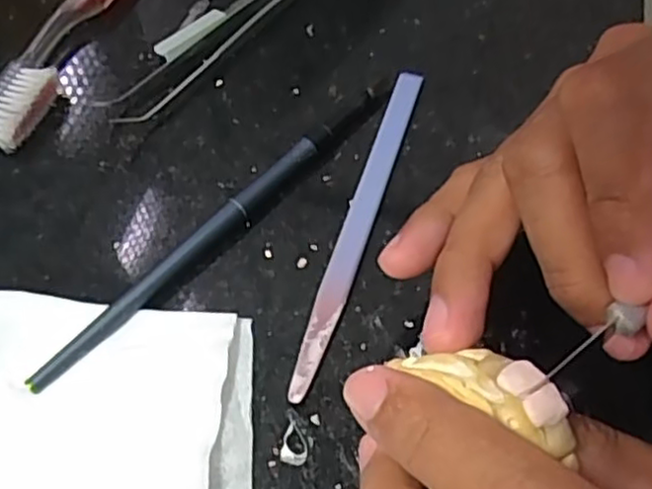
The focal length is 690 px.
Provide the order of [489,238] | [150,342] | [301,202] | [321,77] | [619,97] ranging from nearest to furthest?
[619,97]
[489,238]
[150,342]
[301,202]
[321,77]

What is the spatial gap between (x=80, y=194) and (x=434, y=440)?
16.7 cm

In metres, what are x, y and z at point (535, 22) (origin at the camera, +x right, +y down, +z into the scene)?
(0.089, -0.095, 0.292)

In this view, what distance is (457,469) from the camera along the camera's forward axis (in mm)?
125

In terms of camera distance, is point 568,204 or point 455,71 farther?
point 455,71

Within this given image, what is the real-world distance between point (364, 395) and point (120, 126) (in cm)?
16.4

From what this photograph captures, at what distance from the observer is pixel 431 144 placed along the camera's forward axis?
0.843 feet

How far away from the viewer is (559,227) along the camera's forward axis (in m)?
0.154

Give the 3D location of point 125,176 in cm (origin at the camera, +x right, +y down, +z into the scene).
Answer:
(-7.2, -2.5, 25.1)

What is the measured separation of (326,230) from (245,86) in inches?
2.94

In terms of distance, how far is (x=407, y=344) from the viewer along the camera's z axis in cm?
21.5

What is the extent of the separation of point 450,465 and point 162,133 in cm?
18.0

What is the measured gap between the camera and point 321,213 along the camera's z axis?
242mm

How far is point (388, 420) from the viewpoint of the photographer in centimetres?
13.6

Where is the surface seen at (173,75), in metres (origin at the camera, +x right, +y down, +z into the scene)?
(-0.060, -0.066, 0.271)

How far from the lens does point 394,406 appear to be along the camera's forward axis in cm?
13.6

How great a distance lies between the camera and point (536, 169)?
155 millimetres

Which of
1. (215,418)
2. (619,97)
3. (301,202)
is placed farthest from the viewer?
(301,202)

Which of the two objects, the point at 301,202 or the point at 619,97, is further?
the point at 301,202

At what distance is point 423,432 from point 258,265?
0.371 ft

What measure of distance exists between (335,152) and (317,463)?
0.112 metres

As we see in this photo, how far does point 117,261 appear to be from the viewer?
233mm

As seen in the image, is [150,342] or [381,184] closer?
[150,342]
